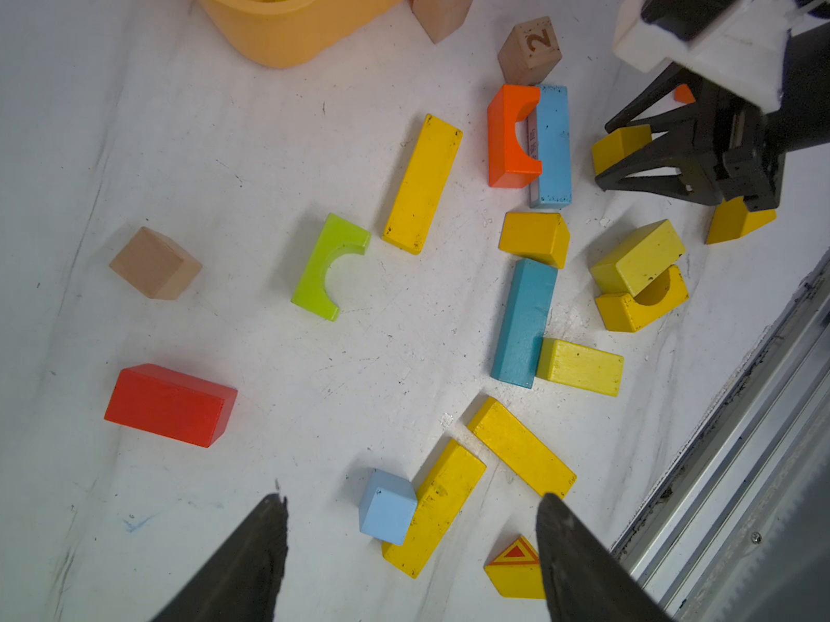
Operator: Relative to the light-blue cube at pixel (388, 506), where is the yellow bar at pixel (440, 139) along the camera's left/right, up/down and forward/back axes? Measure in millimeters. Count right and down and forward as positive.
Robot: (37, -238, 23)
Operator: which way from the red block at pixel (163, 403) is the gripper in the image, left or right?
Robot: right
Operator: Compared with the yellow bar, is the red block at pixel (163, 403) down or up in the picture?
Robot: down
